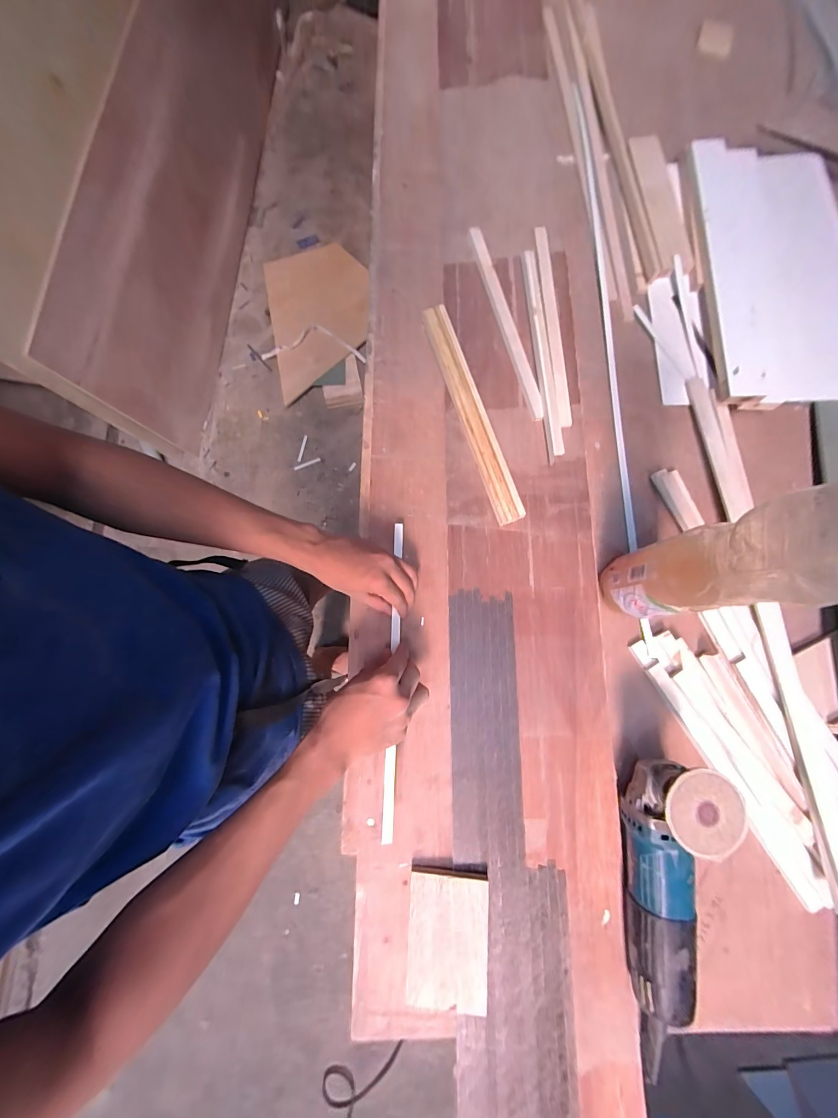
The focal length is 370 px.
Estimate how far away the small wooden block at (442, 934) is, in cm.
41.7
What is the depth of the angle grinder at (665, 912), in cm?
38.2
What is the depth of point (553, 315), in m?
0.573
